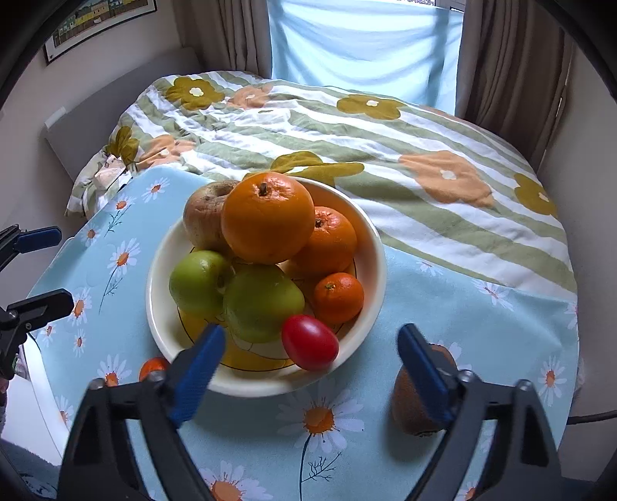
> What's the depth to the cream bowl? Give it in cm. Tell me briefly.
The camera is 18.0 cm from the cream bowl.
> How much distance separates the camera from the red tomato? Give it in cm. Tell me briefly.
The red tomato sits about 12.0 cm away.
> Is the red tomato's width under 7 cm?
Yes
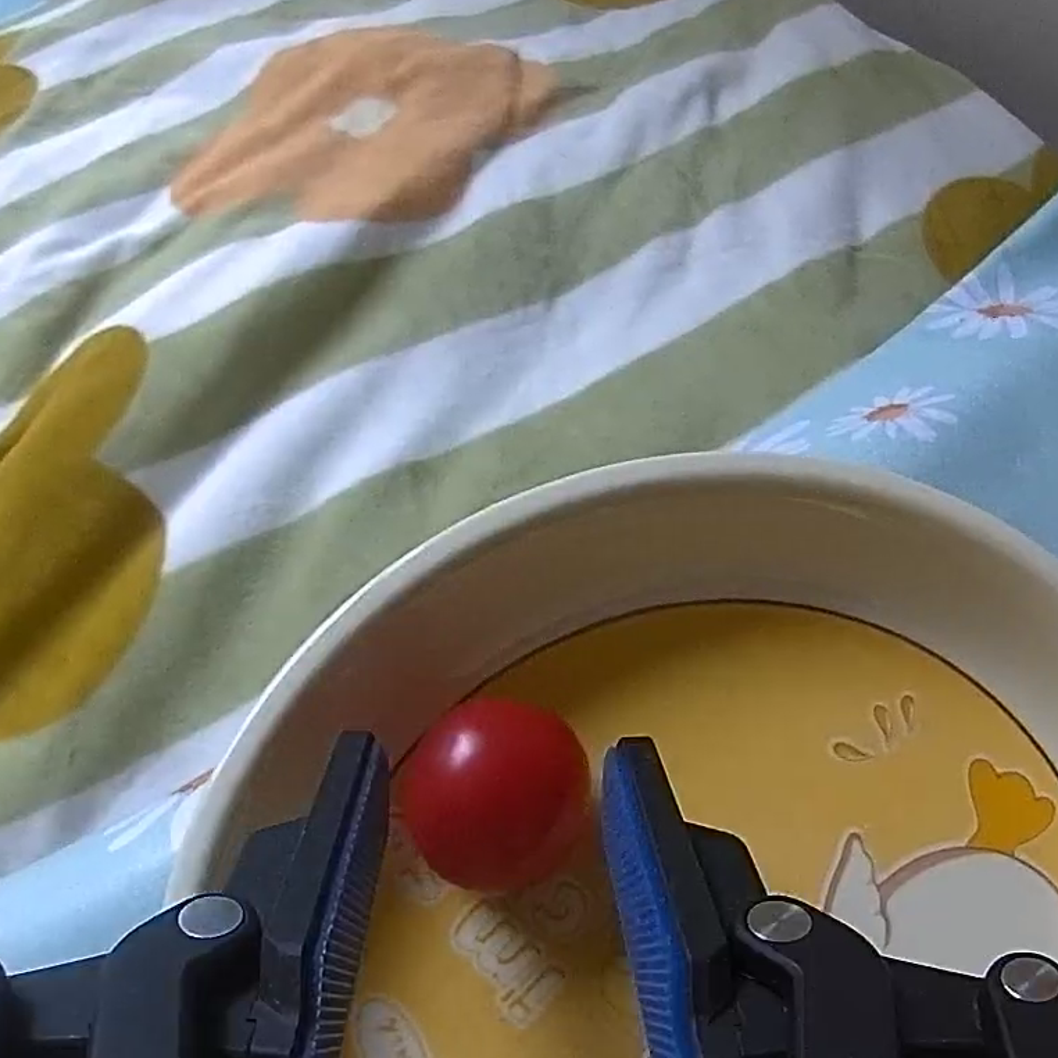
> What's the depth to the red cherry tomato? Give it in cm. Tell me briefly.
The camera is 13.2 cm from the red cherry tomato.
> Is the red cherry tomato's width under 1 cm?
No
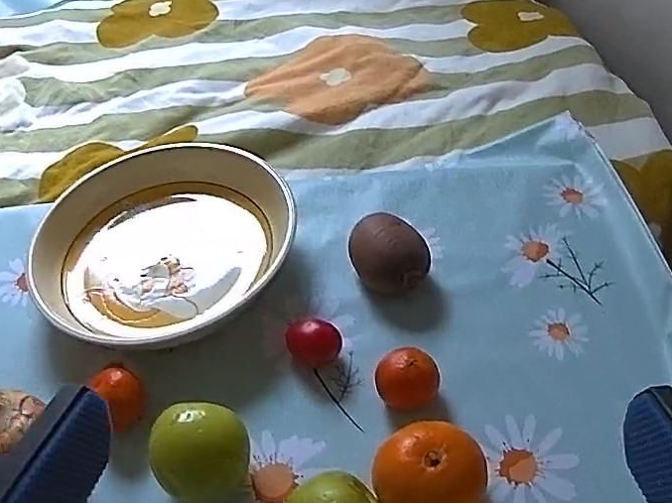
> What's the depth to the kiwi? Give it in cm. Tell me briefly.
The camera is 39.1 cm from the kiwi.
> Is the kiwi's width under 8.1 cm?
Yes
